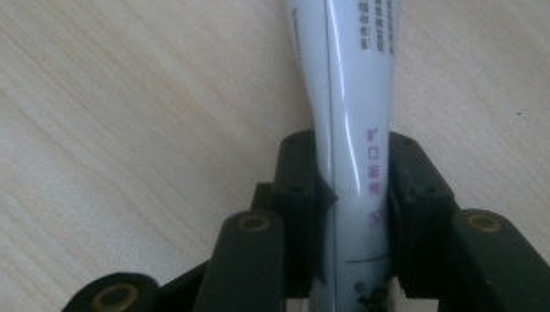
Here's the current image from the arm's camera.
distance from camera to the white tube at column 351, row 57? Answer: 76 millimetres
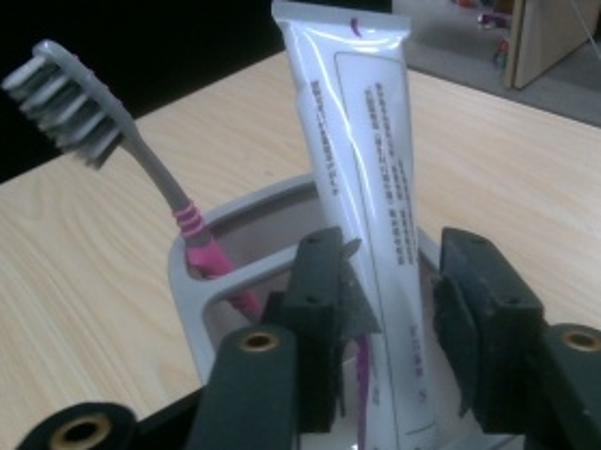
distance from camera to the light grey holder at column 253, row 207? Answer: 165 millimetres
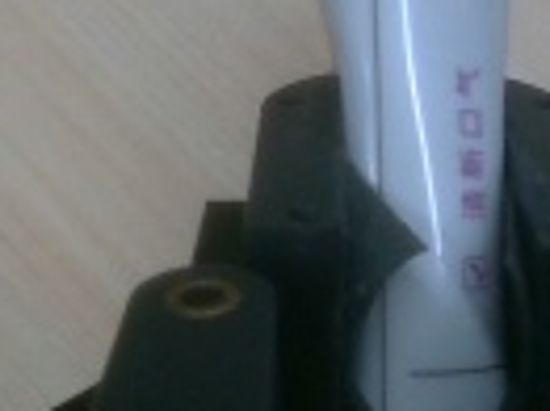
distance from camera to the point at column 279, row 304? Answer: 78 millimetres
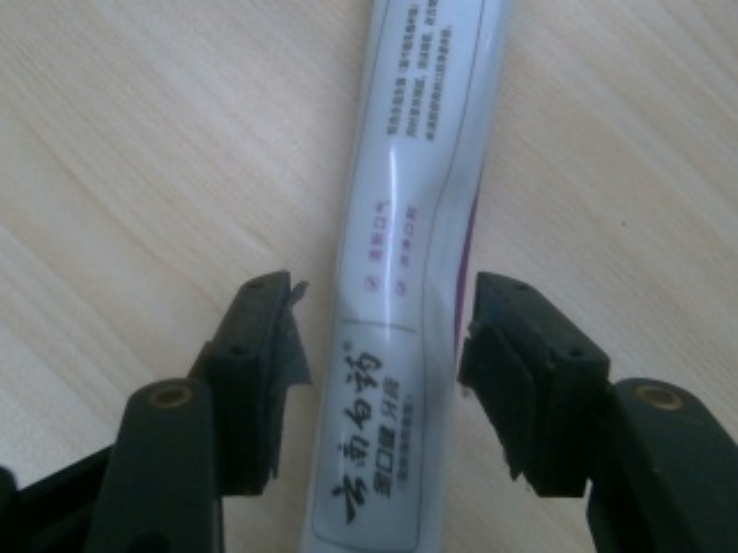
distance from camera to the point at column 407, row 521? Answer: 101 millimetres
